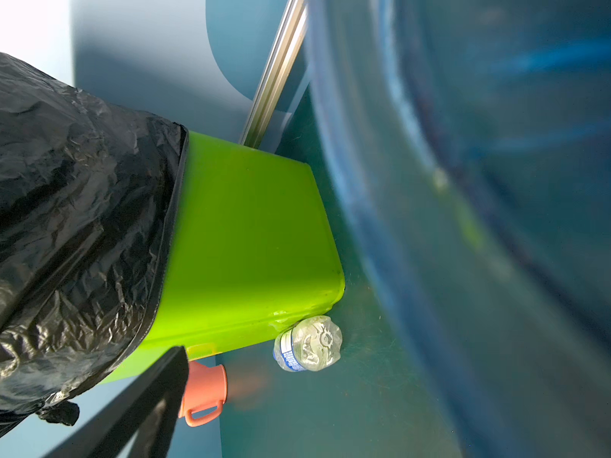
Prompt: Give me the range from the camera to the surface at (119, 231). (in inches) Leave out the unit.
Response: 8.5

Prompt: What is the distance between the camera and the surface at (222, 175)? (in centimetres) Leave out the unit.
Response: 31.2

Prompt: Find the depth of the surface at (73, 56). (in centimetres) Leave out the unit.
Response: 33.5

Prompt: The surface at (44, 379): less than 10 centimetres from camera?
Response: no

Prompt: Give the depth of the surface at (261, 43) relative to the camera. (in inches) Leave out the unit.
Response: 15.2

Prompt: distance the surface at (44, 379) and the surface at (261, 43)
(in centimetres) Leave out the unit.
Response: 44.8

